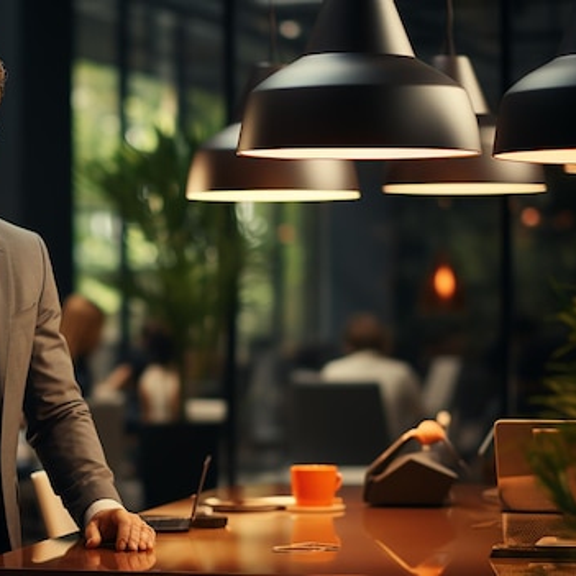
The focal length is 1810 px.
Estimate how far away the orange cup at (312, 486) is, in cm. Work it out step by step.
Edges: (290, 484), (341, 484)
Real size ≈ 11.8 cm
Size in pixels = 341 − 290 = 51 px
Depth = focal length × real size / size in pixels = 1810 × 11.8 / 51 = 418.8 cm
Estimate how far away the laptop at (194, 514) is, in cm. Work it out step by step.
Edges: (142, 519), (211, 455)
Real size ≈ 18.7 cm
Size in pixels = √((211 − 142)² + (519 − 455)²) = 94 px
Depth = focal length × real size / size in pixels = 1810 × 18.7 / 94 = 360.1 cm
